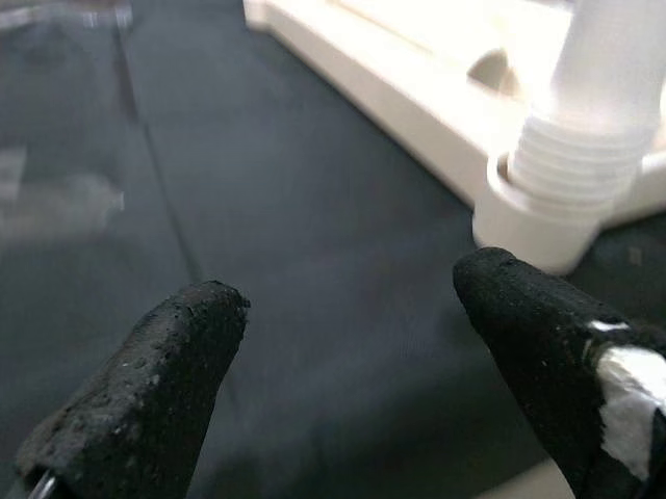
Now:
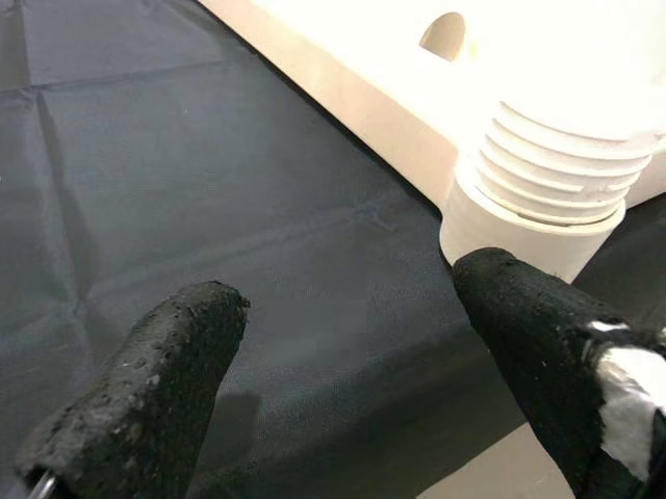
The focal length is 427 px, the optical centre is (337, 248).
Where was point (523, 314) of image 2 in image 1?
on the gripper
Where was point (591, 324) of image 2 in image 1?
on the gripper
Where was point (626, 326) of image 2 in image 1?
on the gripper
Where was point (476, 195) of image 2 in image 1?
moved
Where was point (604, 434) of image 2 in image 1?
on the gripper
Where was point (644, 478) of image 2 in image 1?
on the gripper
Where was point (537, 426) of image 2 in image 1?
on the gripper
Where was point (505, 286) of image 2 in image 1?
on the gripper
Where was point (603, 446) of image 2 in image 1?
on the gripper
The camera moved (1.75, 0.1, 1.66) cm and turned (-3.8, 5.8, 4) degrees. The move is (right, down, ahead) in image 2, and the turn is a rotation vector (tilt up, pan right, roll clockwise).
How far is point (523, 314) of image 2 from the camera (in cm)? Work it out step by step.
In image 1: it moves with the camera, so can't triangulate
Estimated depth ≈ 7.7 cm
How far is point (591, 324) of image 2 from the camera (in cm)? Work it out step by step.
In image 1: it moves with the camera, so can't triangulate
Estimated depth ≈ 6.5 cm
